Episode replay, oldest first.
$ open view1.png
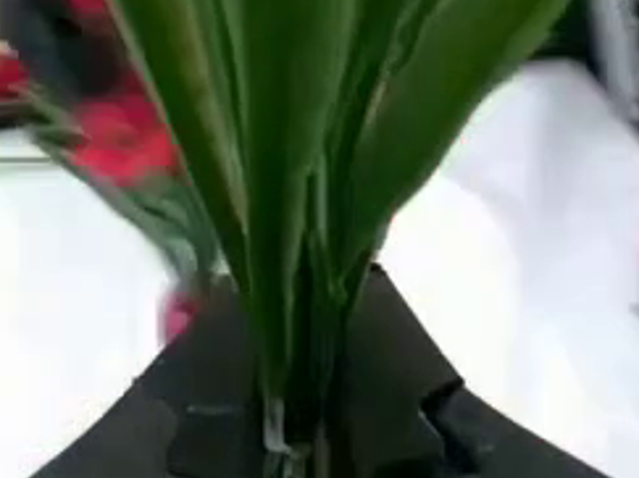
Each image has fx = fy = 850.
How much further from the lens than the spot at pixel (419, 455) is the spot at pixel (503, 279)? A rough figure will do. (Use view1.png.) 60 cm
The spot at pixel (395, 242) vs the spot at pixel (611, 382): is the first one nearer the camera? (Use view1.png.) no
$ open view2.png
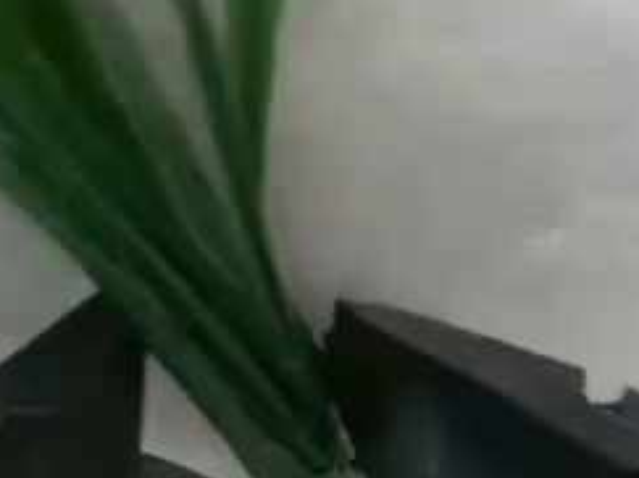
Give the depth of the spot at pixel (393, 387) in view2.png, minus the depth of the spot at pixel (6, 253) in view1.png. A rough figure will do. -58 cm
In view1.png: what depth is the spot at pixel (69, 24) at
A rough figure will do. 30 cm
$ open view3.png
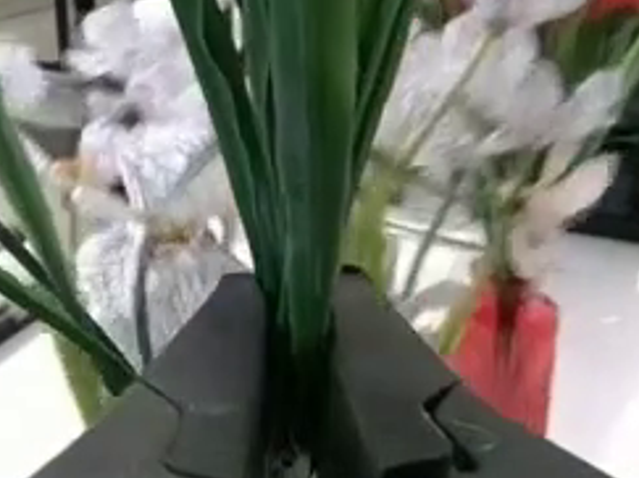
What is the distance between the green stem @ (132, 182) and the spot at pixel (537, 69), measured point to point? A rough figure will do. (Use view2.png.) 5 cm
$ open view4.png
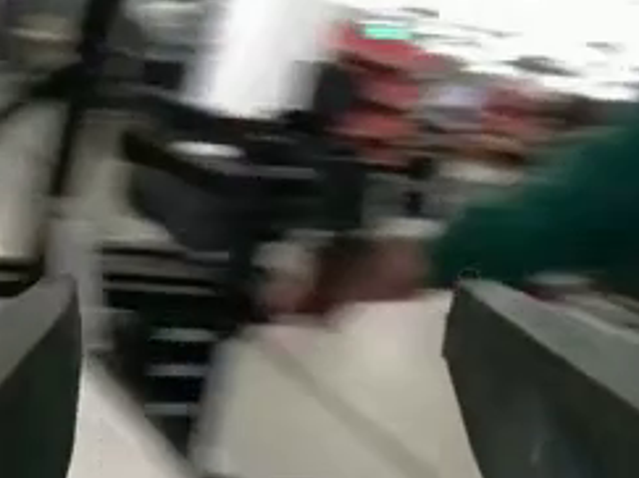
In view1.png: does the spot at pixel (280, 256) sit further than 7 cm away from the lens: yes
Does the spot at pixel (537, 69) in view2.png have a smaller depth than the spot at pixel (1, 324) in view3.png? yes
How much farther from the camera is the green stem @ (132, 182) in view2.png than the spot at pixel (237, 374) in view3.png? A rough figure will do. 3 cm
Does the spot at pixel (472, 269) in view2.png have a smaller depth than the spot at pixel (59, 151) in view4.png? yes
